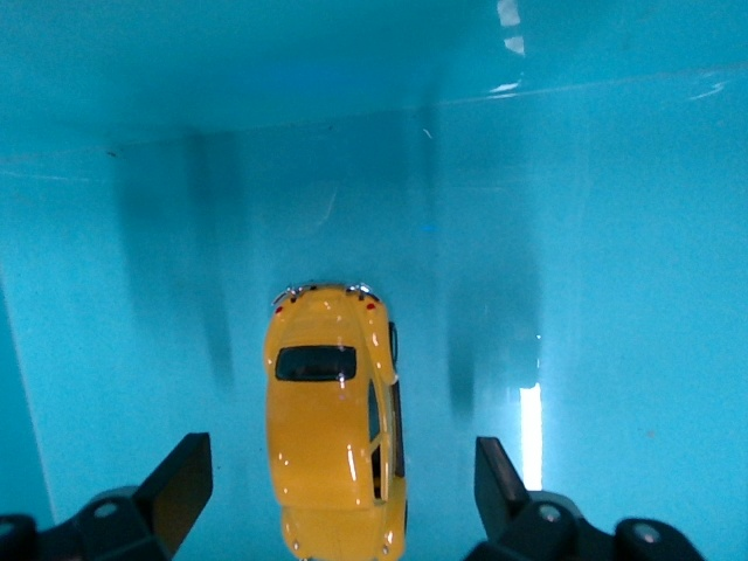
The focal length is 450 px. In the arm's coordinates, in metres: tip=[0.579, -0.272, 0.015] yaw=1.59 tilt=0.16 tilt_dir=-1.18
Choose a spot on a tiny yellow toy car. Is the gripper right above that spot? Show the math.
Tiny yellow toy car: at (336, 458)
Spot straight below the gripper: (347, 446)
Error right in the image ≈ 0.000 m
Error up in the image ≈ 0.008 m (as if seen from straight overhead; perspective puts the point's pixel below the landing spot)
Image right, in the arm's axes = (cos(yaw), sin(yaw)) = (cos(1.59), sin(1.59)) = (-0.019, 1.000)
Image up, in the arm's axes = (-sin(yaw), cos(yaw)) = (-1.000, -0.019)
Move = error right × image right + error up × image up = 0.000 × (-0.019, 1.000) + 0.008 × (-1.000, -0.019) = (-0.008, 0.000) m
Goal = tip + move = (0.579, -0.272) + (-0.008, 0.000) = (0.571, -0.272) m
Distance to move = √((-0.008)² + 0.000²) = 0.008 m
Lined up (within 0.02 m)? 0.008 < 0.02, so yes
